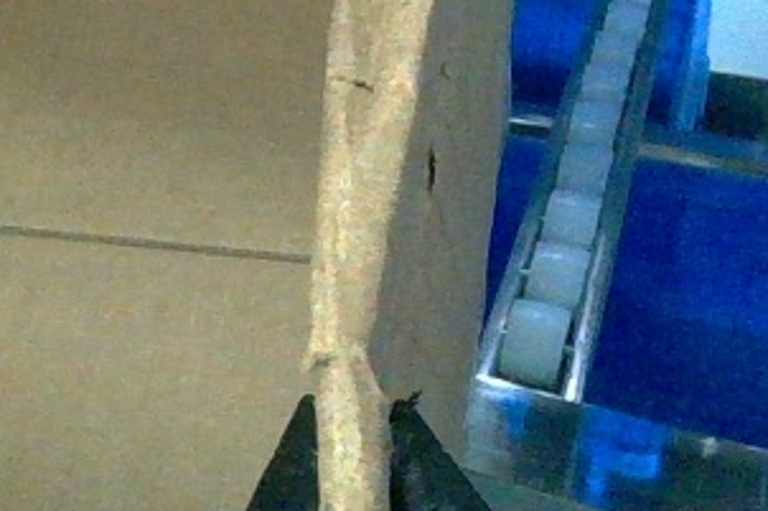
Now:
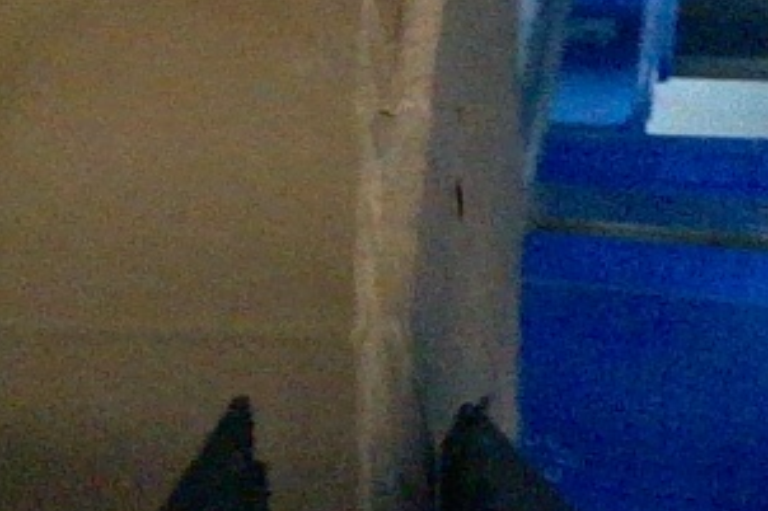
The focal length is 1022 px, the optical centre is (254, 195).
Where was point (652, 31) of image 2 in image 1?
[688, 94]
